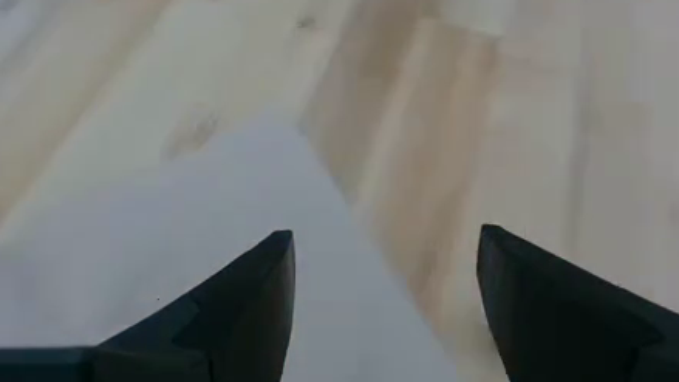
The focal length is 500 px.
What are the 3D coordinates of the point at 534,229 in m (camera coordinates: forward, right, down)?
(0.210, 0.081, 0.016)

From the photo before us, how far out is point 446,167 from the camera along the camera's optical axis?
22.4cm

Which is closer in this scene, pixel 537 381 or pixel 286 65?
pixel 537 381

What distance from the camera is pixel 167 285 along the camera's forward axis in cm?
19.0

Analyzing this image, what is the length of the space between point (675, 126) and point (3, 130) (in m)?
0.32

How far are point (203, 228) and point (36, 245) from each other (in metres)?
0.06

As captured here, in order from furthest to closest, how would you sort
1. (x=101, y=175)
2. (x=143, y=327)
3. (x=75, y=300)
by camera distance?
1. (x=101, y=175)
2. (x=75, y=300)
3. (x=143, y=327)

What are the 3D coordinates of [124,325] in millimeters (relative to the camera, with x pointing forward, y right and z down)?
(181, -77, 48)

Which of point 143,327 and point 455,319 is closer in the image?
point 143,327

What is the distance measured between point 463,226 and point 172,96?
0.15 metres

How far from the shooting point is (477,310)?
0.631 feet

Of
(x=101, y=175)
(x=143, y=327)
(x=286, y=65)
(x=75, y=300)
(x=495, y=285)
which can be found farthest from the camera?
(x=286, y=65)

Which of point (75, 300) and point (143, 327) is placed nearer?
point (143, 327)

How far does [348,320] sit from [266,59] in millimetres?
138

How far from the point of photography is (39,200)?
0.21 m

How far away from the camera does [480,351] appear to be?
18.5 cm

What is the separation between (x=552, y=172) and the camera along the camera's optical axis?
225 mm

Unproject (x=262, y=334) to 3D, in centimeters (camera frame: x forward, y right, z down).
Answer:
(7.9, -1.2, 2.2)

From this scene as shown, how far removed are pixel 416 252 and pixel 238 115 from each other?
0.10 metres

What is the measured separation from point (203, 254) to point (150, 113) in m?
0.08

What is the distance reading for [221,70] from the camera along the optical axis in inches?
9.70

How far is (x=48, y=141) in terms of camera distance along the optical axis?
0.22 m

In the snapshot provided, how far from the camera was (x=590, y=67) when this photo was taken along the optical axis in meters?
0.26
